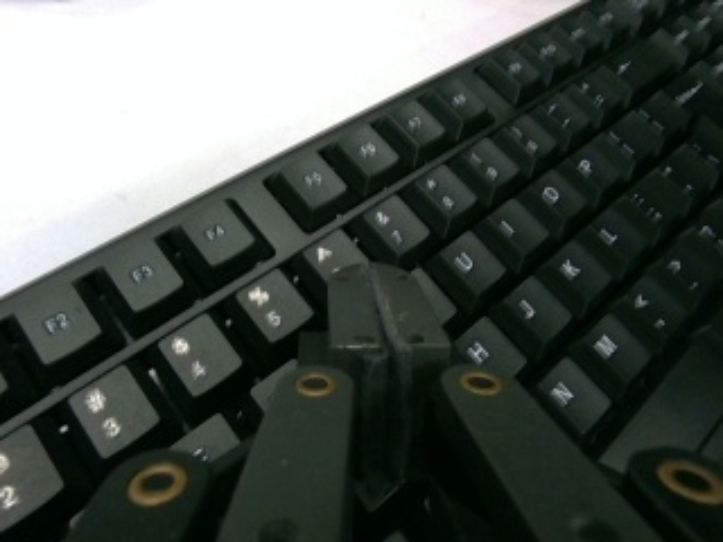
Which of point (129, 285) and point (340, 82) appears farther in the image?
point (340, 82)

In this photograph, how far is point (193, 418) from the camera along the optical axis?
0.094m

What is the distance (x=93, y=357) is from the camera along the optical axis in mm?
94

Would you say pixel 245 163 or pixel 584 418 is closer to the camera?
pixel 584 418

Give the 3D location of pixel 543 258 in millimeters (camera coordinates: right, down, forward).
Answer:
(48, -3, 134)

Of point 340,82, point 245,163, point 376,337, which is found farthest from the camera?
point 340,82

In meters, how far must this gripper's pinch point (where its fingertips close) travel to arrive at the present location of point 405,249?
0.016

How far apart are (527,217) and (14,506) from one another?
0.423 ft

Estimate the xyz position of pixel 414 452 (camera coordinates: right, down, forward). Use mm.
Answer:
(8, 29, 79)

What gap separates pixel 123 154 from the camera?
14.1cm

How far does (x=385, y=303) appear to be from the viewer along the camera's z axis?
3.34 inches

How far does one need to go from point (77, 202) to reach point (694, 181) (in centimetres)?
18.3

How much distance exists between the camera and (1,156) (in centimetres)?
13.2

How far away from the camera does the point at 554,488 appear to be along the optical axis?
0.052 m

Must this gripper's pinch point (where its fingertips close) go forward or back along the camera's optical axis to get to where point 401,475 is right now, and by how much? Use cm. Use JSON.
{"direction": "back", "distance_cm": 3.4}

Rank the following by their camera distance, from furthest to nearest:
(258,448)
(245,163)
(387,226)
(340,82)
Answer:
(340,82)
(245,163)
(387,226)
(258,448)

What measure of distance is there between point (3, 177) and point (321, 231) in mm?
93

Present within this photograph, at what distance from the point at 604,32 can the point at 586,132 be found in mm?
52

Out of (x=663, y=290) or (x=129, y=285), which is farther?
(x=663, y=290)

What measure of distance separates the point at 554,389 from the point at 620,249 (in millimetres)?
48

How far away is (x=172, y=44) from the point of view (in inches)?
6.60

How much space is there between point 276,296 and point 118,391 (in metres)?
0.037

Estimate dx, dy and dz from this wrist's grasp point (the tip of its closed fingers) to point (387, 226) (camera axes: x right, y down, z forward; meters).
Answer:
(0.004, -0.017, 0.008)

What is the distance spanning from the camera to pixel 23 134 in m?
0.137

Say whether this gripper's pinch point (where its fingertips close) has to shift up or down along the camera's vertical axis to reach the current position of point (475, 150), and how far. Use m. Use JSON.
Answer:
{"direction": "up", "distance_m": 0.041}

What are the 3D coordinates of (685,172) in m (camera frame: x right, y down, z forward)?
(0.100, -0.031, 0.159)

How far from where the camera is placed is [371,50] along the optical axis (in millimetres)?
187
